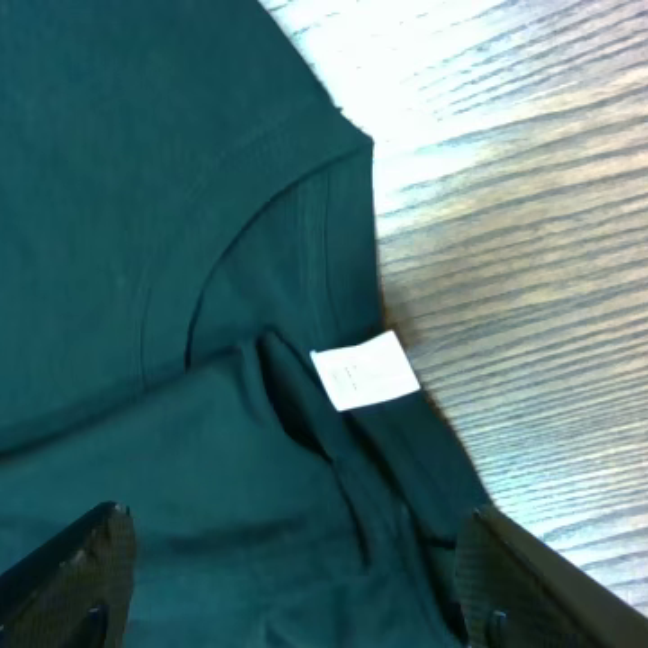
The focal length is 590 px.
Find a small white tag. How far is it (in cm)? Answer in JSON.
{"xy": [364, 371], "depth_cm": 22.9}
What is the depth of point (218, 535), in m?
0.25
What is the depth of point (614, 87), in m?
0.20
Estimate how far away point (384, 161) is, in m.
0.21
